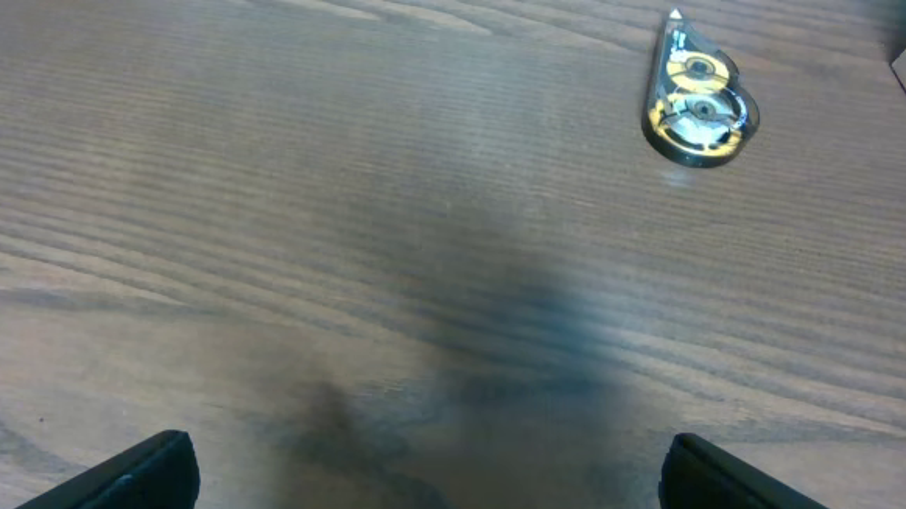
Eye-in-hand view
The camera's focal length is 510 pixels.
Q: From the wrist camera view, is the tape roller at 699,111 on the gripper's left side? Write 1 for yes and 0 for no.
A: 0
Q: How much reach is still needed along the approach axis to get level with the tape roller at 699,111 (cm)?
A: 16.5 cm
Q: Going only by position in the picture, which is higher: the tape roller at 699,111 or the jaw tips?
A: the tape roller at 699,111
